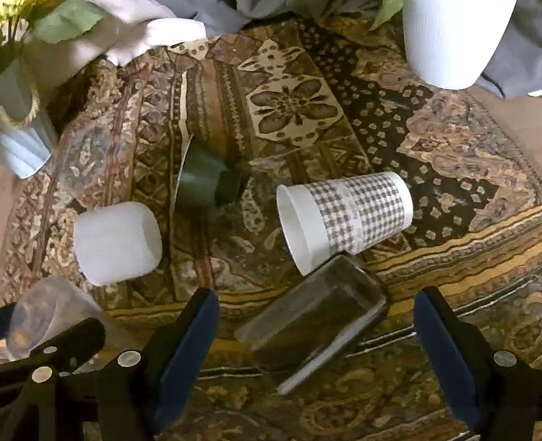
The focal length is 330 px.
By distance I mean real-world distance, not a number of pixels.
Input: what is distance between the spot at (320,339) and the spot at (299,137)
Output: 0.225m.
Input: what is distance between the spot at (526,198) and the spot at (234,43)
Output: 0.431m.
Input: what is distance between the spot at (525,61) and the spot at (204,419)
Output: 0.519m.
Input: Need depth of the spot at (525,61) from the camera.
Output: 0.286m.
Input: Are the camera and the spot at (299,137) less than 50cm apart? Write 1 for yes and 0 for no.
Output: 1
